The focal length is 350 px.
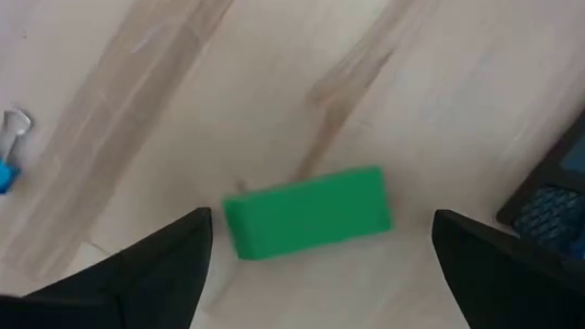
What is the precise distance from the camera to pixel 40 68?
0.101 metres

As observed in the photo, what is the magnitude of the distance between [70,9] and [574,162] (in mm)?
158

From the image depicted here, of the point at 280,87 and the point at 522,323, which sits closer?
the point at 522,323

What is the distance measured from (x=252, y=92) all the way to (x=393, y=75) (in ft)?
0.142

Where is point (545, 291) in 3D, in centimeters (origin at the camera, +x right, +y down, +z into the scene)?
(4.7, 2.4, 6.5)

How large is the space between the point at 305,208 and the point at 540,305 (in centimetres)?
5.8

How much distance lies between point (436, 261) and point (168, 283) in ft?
0.288

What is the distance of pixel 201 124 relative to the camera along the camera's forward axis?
107 millimetres

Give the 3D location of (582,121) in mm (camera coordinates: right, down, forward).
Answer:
(91, -13, 110)

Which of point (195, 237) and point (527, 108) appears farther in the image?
point (527, 108)

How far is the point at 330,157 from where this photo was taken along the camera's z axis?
4.35 inches

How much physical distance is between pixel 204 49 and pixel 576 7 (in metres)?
0.114

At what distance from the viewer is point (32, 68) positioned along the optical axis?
0.101 m

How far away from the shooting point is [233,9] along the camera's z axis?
0.331ft

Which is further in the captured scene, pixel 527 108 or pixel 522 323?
pixel 527 108

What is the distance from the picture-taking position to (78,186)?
0.354ft

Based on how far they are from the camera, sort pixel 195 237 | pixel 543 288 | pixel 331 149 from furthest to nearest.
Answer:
1. pixel 331 149
2. pixel 195 237
3. pixel 543 288

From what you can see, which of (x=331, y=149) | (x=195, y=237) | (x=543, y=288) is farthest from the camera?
(x=331, y=149)

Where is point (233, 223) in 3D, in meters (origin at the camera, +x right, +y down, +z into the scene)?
(-0.018, 0.018, 0.107)

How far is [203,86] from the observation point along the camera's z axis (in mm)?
104

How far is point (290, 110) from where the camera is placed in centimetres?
10.7

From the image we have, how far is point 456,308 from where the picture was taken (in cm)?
12.3

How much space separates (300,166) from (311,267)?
3.5 cm
